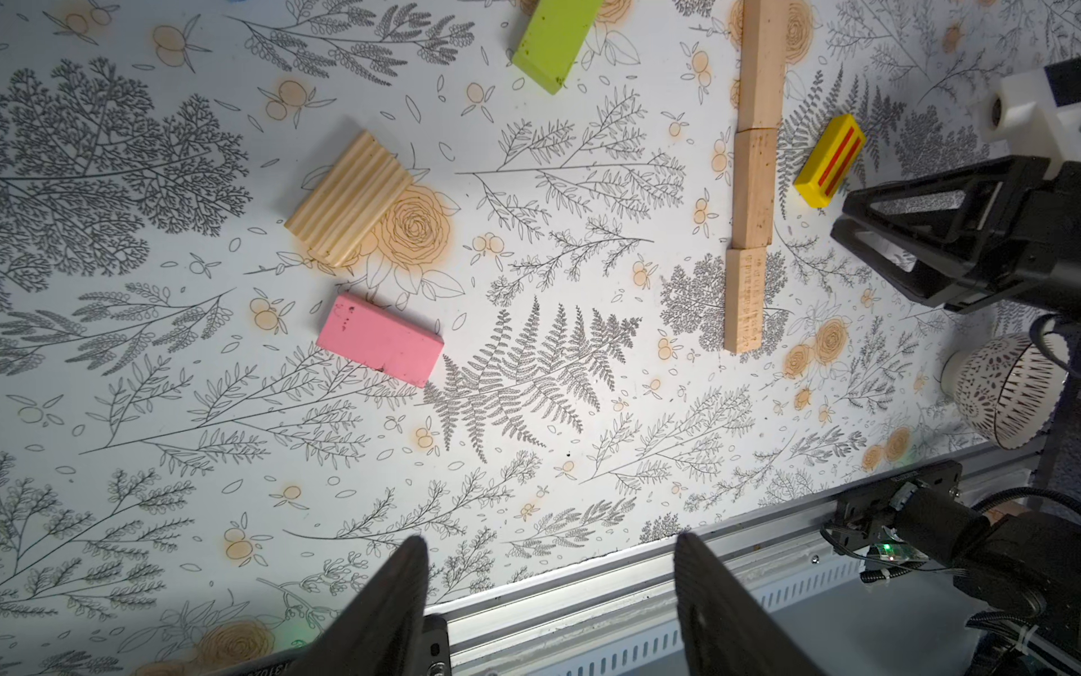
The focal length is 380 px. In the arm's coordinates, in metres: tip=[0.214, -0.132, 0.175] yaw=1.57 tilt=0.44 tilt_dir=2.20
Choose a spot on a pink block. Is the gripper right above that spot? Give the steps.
Pink block: pixel (362, 334)
Spot straight below the gripper: (456, 367)
Offset right in the image: about -0.051 m
Offset up in the image: about 0.027 m
Image right, in the arm's axes = (cos(yaw), sin(yaw)) = (cos(1.57), sin(1.57)) = (0.001, 1.000)
Image up, in the arm's axes = (-sin(yaw), cos(yaw)) = (-1.000, 0.001)
Move = offset right * image right + offset up * image up = -0.051 * (0.001, 1.000) + 0.027 * (-1.000, 0.001) = (-0.027, -0.051) m
Goal = tip + move = (0.214, -0.132) + (-0.027, -0.051) = (0.187, -0.183) m
Distance to move = sqrt((-0.027)^2 + (-0.051)^2) = 0.058 m
Lined up (within 0.02 m)? 0.058 >= 0.02, so no
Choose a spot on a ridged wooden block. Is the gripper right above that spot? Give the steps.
Ridged wooden block: pixel (366, 181)
Spot straight below the gripper: (456, 367)
Offset right in the image: about -0.042 m
Offset up in the image: about 0.100 m
Image right, in the arm's axes = (cos(yaw), sin(yaw)) = (cos(1.57), sin(1.57)) = (0.001, 1.000)
Image up, in the arm's axes = (-sin(yaw), cos(yaw)) = (-1.000, 0.001)
Move = offset right * image right + offset up * image up = -0.042 * (0.001, 1.000) + 0.100 * (-1.000, 0.001) = (-0.100, -0.042) m
Goal = tip + move = (0.214, -0.132) + (-0.100, -0.042) = (0.114, -0.174) m
Distance to move = sqrt((-0.100)^2 + (-0.042)^2) = 0.108 m
Lined up (within 0.02 m)? 0.108 >= 0.02, so no
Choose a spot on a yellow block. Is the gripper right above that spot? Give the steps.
Yellow block: pixel (835, 153)
Spot straight below the gripper: (456, 367)
Offset right in the image: about 0.283 m
Offset up in the image: about 0.132 m
Image right, in the arm's axes = (cos(yaw), sin(yaw)) = (cos(1.57), sin(1.57)) = (0.001, 1.000)
Image up, in the arm's axes = (-sin(yaw), cos(yaw)) = (-1.000, 0.001)
Move = offset right * image right + offset up * image up = 0.283 * (0.001, 1.000) + 0.132 * (-1.000, 0.001) = (-0.132, 0.283) m
Goal = tip + move = (0.214, -0.132) + (-0.132, 0.283) = (0.082, 0.151) m
Distance to move = sqrt((-0.132)^2 + 0.283^2) = 0.312 m
Lined up (within 0.02 m)? 0.312 >= 0.02, so no
